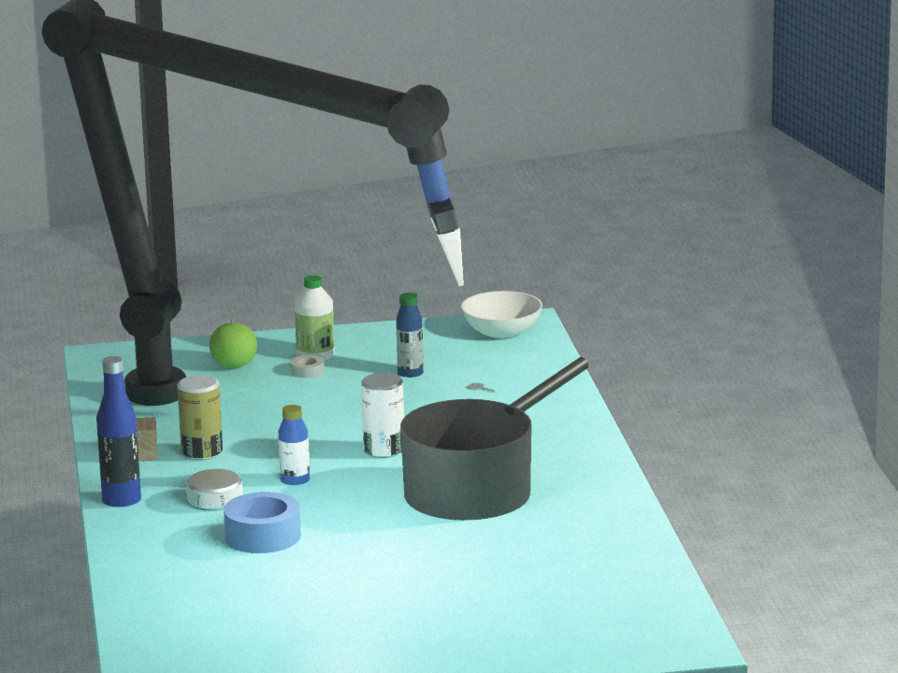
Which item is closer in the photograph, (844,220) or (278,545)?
(278,545)

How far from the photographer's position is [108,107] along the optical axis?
480.0 centimetres

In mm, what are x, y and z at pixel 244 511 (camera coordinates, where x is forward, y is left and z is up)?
(4482, 305, -262)

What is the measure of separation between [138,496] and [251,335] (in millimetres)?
553

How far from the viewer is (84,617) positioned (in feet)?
18.831

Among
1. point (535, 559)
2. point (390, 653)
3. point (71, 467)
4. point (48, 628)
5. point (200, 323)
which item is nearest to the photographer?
point (390, 653)

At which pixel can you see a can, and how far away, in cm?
(199, 417), 470.1 cm

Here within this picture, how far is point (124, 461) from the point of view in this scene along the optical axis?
4.551 metres

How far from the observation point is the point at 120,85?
7749 mm

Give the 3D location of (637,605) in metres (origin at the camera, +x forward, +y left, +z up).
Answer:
(4.236, -0.266, -0.380)

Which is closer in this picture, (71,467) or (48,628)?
(48,628)

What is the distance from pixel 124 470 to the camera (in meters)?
4.557

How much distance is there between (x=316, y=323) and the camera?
5081 millimetres

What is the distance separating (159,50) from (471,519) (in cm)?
90.0

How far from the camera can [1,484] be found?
6317 mm

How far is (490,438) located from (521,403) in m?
0.080

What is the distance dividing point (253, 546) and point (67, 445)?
215.7 centimetres

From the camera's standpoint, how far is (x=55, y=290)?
738.3cm
